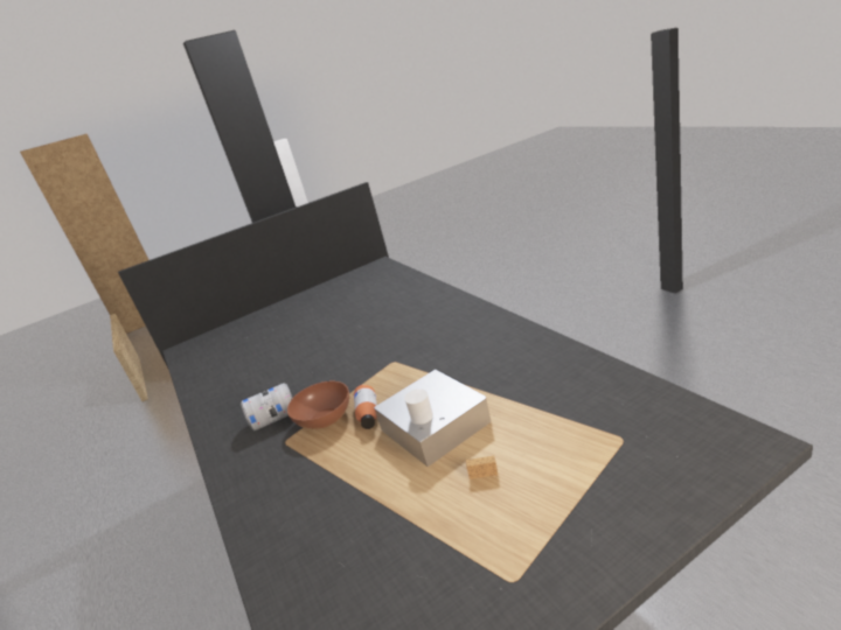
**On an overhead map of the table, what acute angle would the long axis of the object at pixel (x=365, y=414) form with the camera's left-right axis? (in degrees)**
81

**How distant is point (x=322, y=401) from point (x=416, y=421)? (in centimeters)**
32.3

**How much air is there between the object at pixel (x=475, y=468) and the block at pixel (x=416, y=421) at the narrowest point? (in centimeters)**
7.1

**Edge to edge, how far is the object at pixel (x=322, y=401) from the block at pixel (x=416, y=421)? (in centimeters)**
8.8

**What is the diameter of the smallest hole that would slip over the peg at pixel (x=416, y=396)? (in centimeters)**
4.6

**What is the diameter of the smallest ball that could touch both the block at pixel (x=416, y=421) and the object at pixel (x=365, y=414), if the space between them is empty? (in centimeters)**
0.8

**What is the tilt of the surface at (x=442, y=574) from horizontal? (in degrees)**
0

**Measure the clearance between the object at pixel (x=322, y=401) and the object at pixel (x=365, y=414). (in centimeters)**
1.0

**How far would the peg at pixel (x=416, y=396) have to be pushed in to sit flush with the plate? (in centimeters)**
5.0

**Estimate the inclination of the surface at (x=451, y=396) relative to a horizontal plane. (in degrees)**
0

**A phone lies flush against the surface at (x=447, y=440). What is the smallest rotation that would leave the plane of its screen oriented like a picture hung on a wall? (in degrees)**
0

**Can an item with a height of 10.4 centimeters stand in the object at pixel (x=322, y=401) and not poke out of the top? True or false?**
false

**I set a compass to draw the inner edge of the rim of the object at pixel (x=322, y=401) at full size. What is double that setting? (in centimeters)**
13.8

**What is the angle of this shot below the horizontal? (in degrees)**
26

